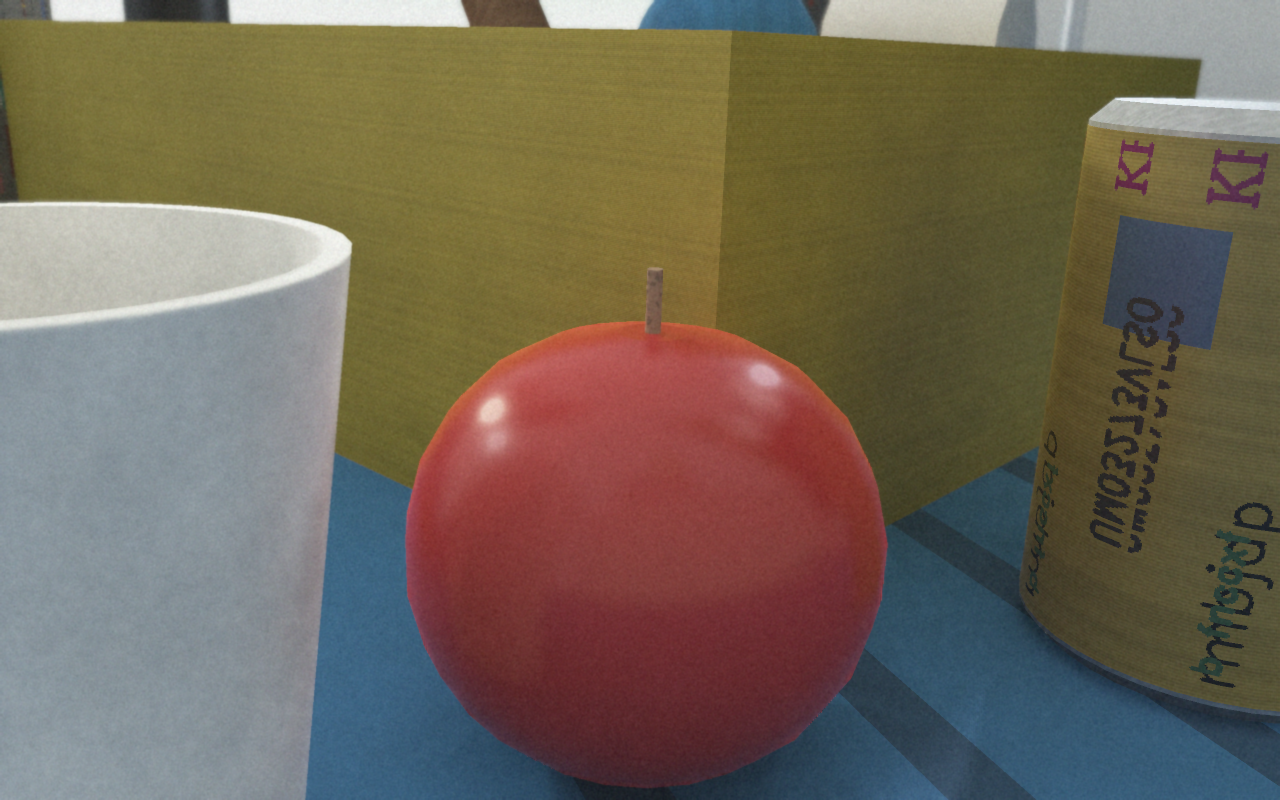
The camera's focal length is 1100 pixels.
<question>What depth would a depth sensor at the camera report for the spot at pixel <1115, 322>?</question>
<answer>Around 20.3 cm.</answer>
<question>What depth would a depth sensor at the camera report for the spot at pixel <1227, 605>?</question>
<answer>Around 19.8 cm.</answer>
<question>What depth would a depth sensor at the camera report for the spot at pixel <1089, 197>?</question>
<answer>Around 21.0 cm.</answer>
